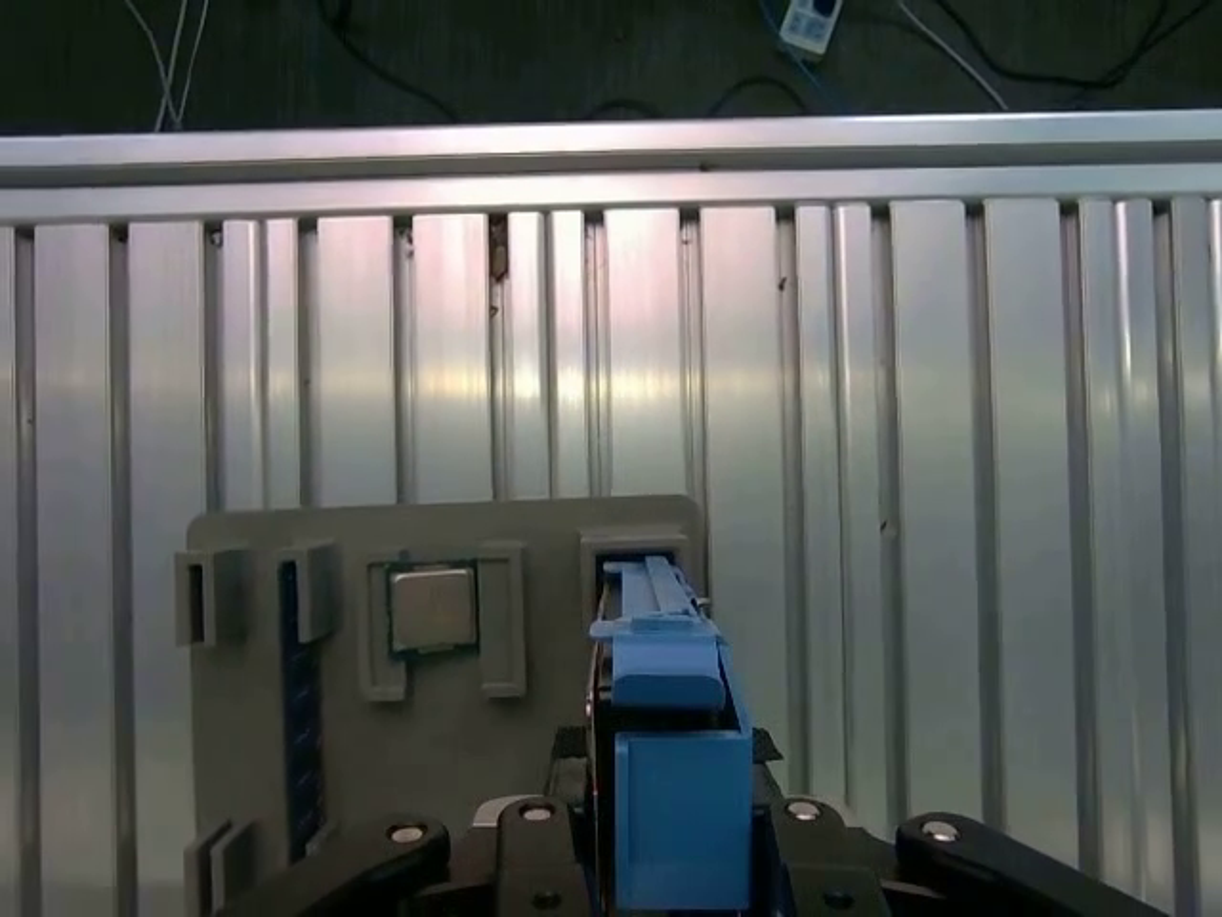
Planning a pinch grasp on the processor chip: how wide is it, in mm? Answer in JSON. -> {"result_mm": 32}
In the actual world, the holder plate at x=247, y=763 is how far from the processor chip at x=434, y=608, in mm? Answer in JSON. -> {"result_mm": 101}
How much distance separates the camera from the processor chip, in mm? Answer in JSON. -> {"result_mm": 294}
